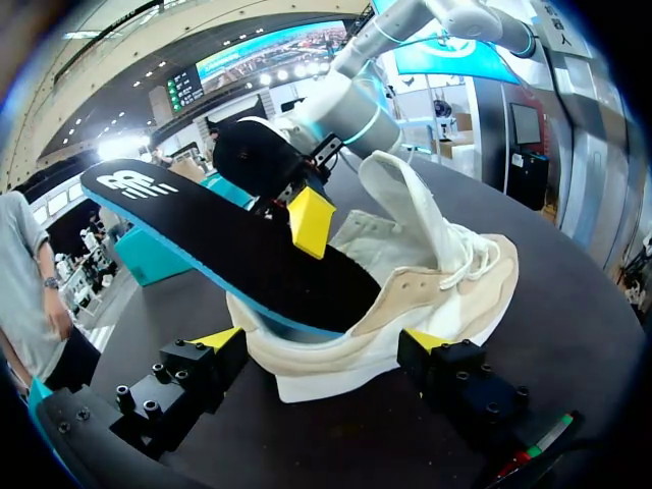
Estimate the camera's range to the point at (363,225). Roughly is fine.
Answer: 7 in
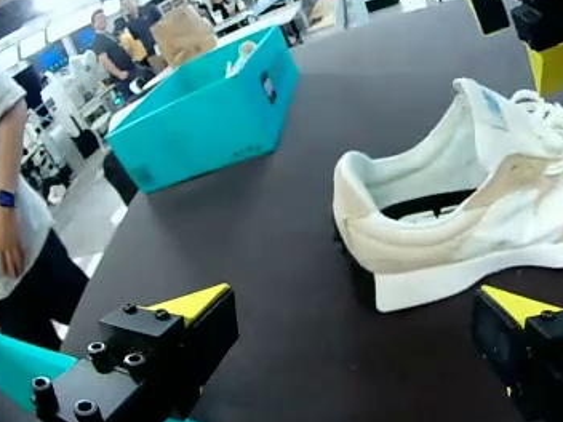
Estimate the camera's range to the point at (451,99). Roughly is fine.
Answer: 17 in
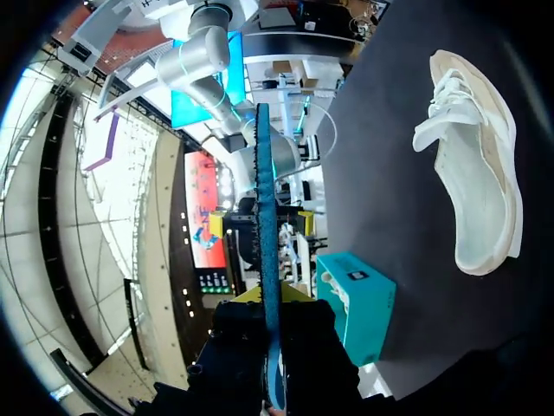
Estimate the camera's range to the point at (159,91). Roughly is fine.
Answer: 92 in
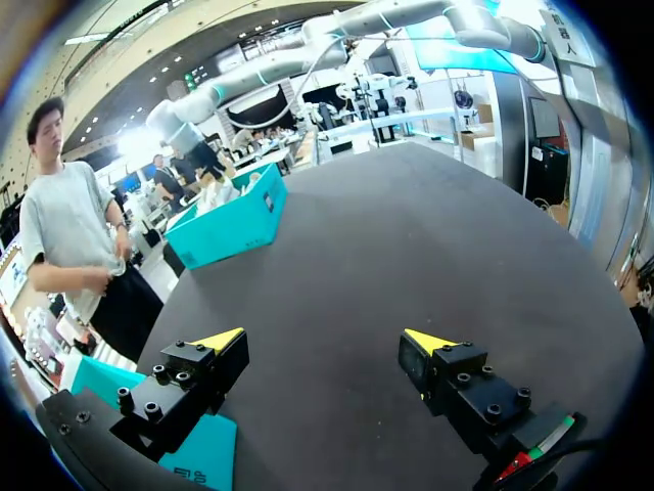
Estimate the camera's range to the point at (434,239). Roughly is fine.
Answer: 14 in
